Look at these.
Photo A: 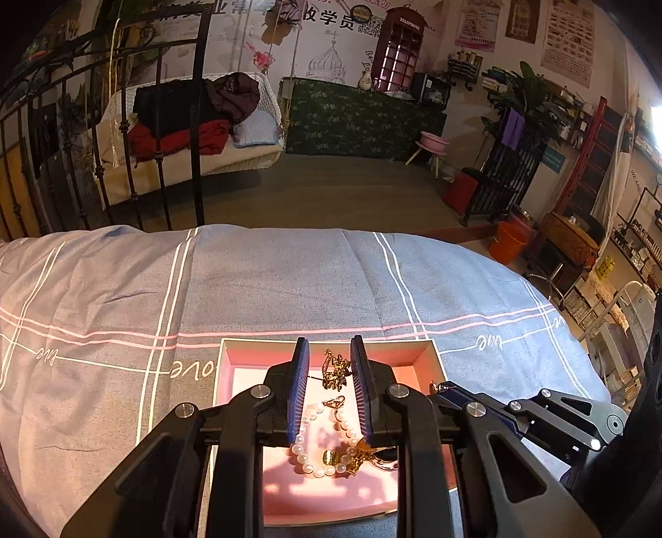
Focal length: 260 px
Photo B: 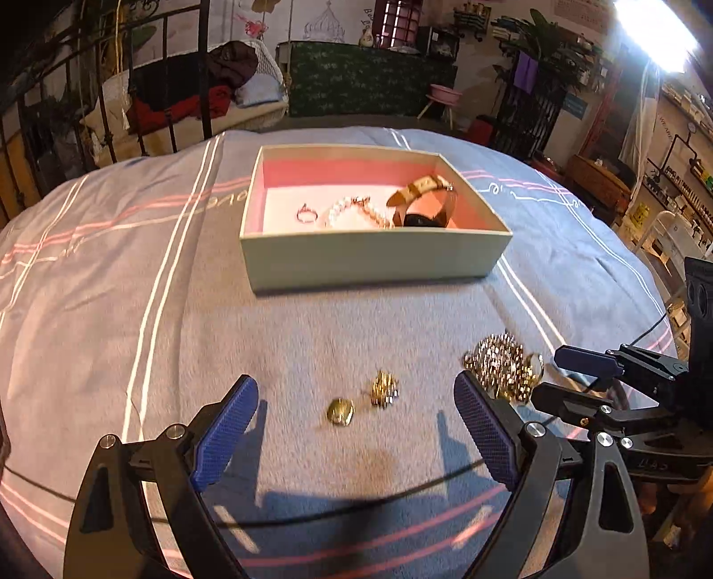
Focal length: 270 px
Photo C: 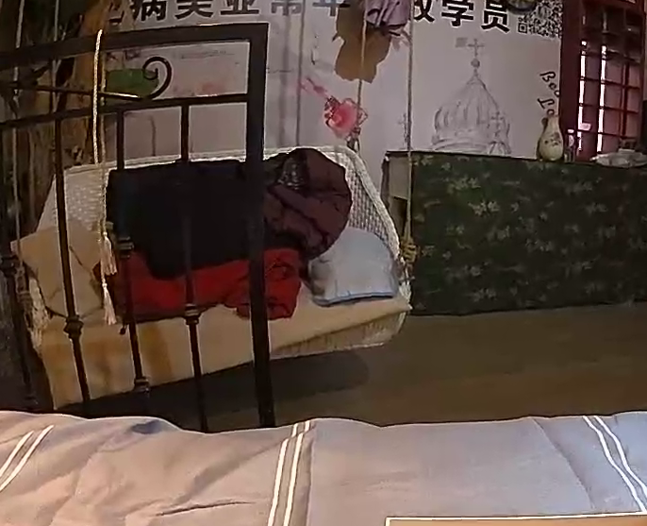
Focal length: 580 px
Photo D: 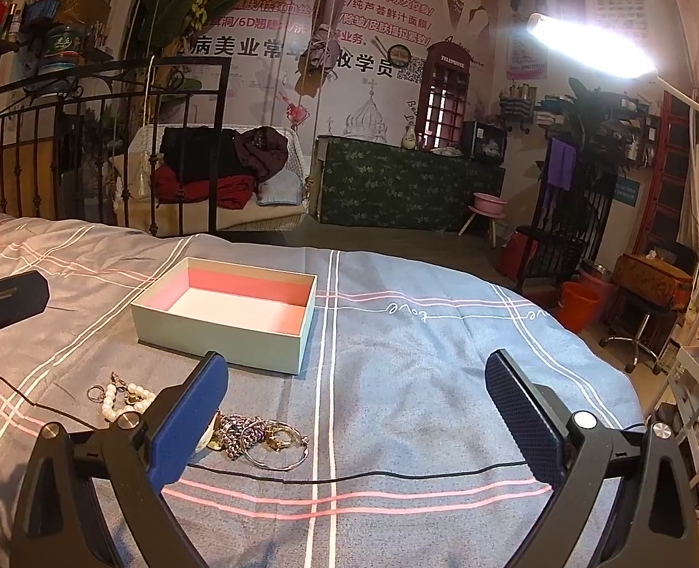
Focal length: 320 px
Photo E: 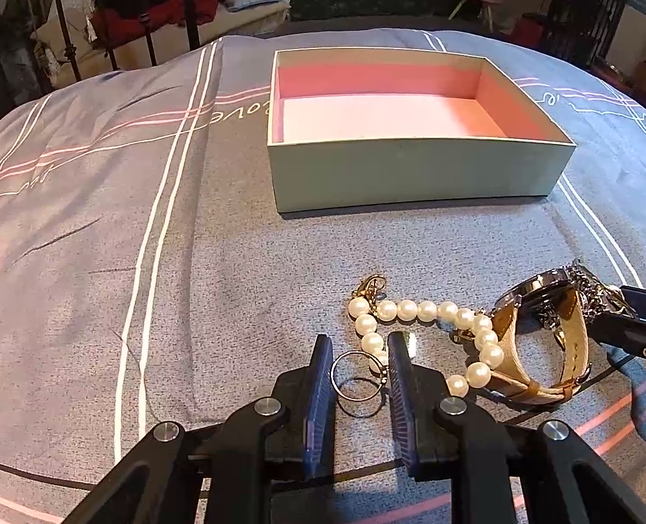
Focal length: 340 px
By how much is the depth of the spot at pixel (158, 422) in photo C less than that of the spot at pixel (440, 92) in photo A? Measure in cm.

161.2 centimeters

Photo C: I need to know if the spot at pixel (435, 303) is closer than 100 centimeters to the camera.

nope

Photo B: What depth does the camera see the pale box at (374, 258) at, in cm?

around 18.2 centimeters

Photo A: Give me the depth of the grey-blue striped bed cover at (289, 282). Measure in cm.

around 32.4 centimeters

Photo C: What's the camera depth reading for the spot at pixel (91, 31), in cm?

around 204.0 centimeters

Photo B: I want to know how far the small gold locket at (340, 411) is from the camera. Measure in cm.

around 13.5 centimeters

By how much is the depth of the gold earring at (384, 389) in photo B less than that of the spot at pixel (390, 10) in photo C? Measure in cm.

224.8 centimeters

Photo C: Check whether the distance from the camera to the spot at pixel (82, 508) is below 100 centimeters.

yep

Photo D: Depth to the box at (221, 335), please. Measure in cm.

around 30.7 centimeters

